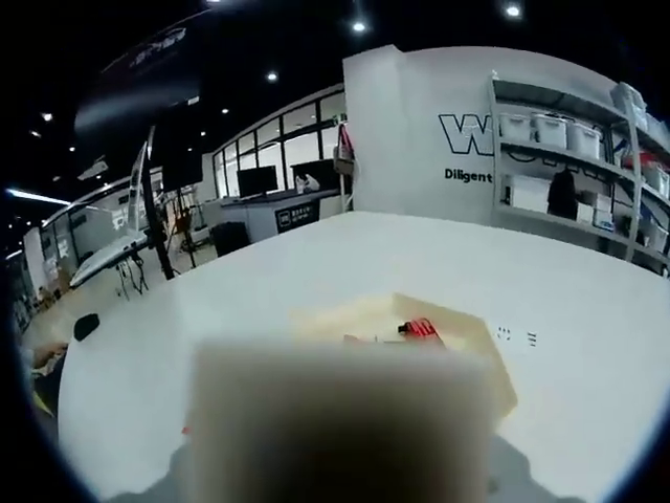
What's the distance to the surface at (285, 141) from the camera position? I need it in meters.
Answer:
3.620
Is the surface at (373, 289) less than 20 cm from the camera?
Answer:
No.
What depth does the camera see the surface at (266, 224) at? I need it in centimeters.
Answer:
200.5
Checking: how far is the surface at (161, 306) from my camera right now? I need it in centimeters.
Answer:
32.1
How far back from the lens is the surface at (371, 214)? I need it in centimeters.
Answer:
92.5
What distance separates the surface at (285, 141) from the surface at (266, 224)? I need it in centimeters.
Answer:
256.8
